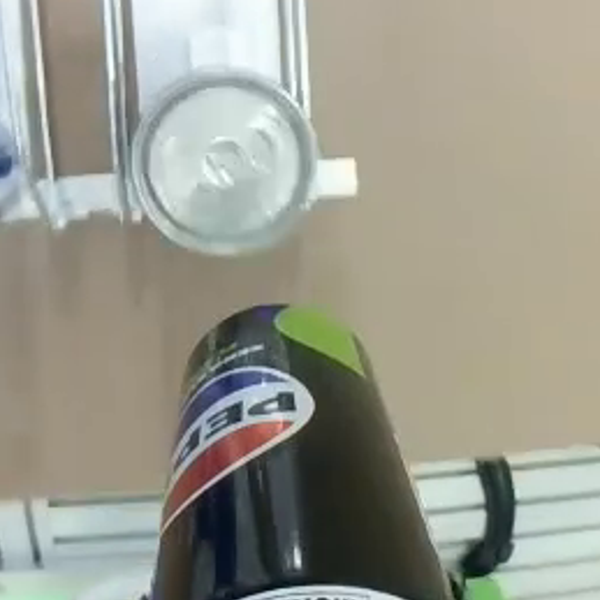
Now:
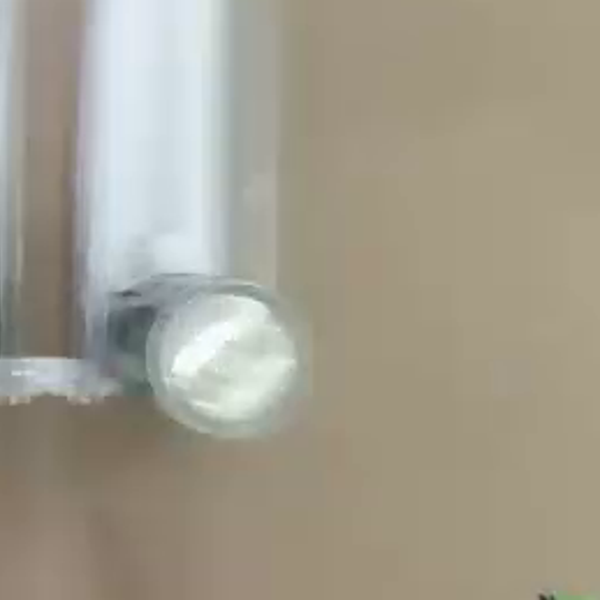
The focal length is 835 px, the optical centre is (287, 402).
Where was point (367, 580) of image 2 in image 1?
[472, 399]
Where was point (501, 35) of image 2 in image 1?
out of view
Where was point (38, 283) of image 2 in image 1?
[80, 98]
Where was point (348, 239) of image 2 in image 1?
[428, 19]
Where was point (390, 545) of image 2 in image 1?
[498, 360]
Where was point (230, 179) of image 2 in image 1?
out of view
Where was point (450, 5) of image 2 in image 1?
out of view
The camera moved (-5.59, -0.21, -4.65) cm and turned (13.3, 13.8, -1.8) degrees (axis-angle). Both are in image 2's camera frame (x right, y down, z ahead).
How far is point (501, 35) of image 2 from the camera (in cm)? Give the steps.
Same point in image 1: out of view, so can't triangulate
Estimated depth ~ 47.1 cm
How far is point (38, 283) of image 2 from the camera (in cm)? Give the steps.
Same point in image 1: (80, 98)
Lens distortion: too large to triangulate
Estimated depth ~ 39.9 cm
